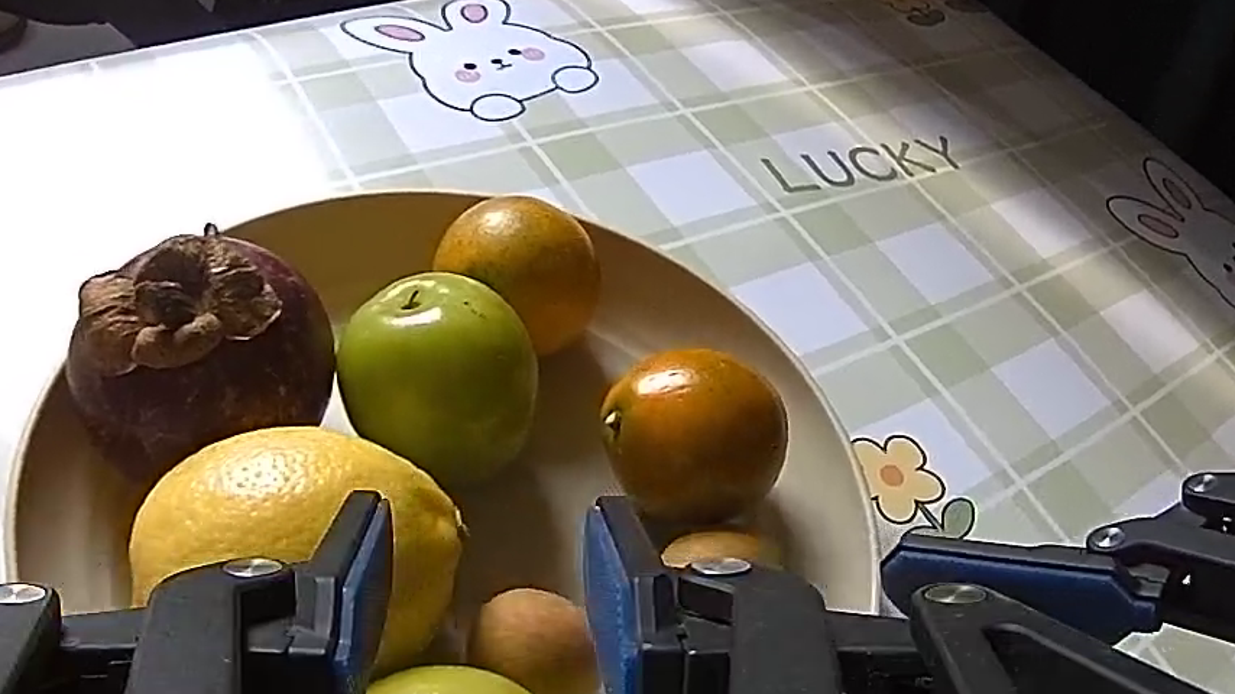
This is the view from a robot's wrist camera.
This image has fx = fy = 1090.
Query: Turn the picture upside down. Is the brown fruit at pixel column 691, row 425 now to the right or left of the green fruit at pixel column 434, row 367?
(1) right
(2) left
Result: (2) left
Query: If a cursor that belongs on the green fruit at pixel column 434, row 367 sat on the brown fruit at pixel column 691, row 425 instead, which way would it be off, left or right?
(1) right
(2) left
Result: (1) right
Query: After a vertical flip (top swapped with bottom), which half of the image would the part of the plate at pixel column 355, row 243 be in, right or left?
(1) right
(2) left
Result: (2) left
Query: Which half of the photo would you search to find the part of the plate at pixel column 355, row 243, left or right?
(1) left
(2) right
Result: (1) left
